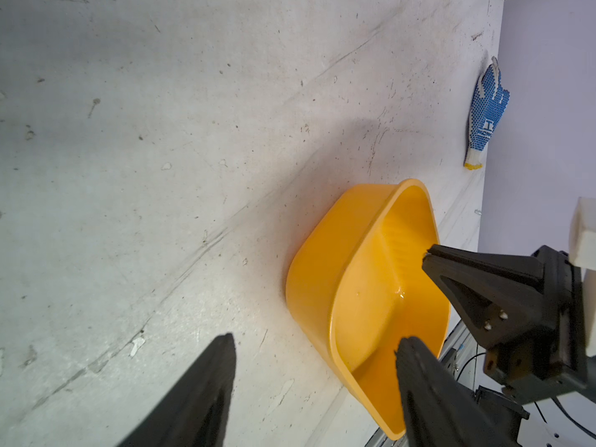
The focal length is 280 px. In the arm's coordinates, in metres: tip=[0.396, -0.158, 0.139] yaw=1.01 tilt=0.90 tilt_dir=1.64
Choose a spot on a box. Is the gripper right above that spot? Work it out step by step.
Box: at (317, 258)
Spot straight below the gripper: (188, 280)
Offset right in the image ≈ 0.082 m
Offset up in the image ≈ 0.005 m
Image right, in the arm's axes = (cos(yaw), sin(yaw)) = (cos(1.01), sin(1.01)) = (0.532, 0.847)
Image up, in the arm's axes = (-sin(yaw), cos(yaw)) = (-0.847, 0.532)
Move = offset right × image right + offset up × image up = 0.082 × (0.532, 0.847) + 0.005 × (-0.847, 0.532) = (0.039, 0.072) m
Goal = tip + move = (0.396, -0.158) + (0.039, 0.072) = (0.435, -0.086) m
Length of the move = √(0.039² + 0.072²) = 0.082 m
Lined up (within 0.02 m)? 0.082 ≥ 0.02, so no
